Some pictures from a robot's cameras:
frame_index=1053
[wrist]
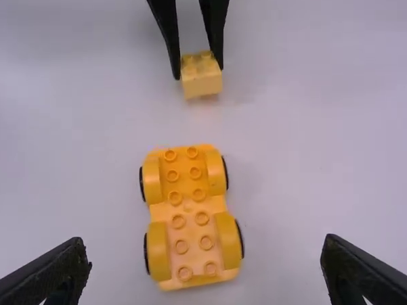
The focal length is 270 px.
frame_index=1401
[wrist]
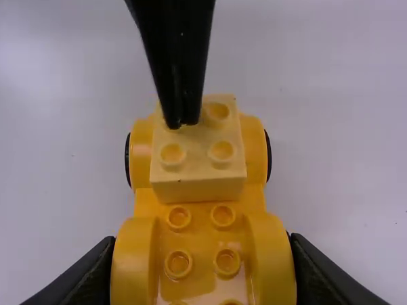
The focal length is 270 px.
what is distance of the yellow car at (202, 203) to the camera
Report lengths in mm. 94
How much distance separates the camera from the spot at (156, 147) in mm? 87
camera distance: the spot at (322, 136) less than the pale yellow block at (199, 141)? no
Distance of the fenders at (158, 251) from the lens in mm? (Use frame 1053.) 150
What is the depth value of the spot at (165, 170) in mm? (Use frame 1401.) 84
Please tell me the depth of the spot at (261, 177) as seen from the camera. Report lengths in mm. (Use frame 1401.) 101
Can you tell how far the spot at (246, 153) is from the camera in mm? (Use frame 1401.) 102
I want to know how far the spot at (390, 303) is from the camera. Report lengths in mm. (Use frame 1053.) 61
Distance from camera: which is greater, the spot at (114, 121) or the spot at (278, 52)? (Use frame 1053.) spot at (278, 52)
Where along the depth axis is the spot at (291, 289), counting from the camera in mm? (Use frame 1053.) 173
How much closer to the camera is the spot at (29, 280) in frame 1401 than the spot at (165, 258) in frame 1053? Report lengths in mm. 48
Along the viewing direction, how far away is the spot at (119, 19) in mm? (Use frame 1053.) 296
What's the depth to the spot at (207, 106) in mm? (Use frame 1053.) 241
